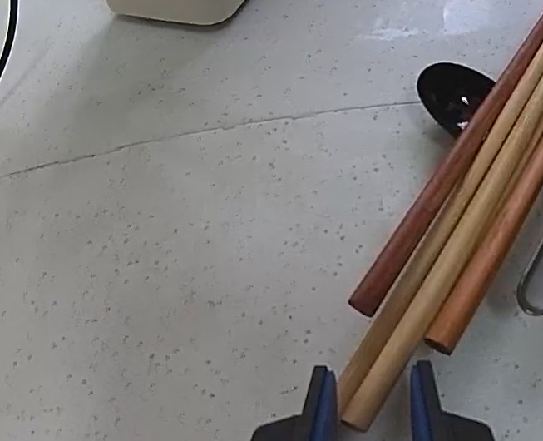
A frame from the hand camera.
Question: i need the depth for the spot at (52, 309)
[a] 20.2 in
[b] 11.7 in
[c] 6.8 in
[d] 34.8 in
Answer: [c]

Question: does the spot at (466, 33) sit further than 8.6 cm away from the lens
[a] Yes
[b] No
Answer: [a]

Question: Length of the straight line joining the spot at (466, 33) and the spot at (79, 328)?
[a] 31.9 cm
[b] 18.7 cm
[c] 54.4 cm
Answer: [b]

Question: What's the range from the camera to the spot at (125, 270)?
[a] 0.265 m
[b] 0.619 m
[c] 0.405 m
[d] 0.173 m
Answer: [d]

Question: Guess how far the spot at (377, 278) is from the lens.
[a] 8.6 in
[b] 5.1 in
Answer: [b]

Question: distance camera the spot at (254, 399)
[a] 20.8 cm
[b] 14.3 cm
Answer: [b]

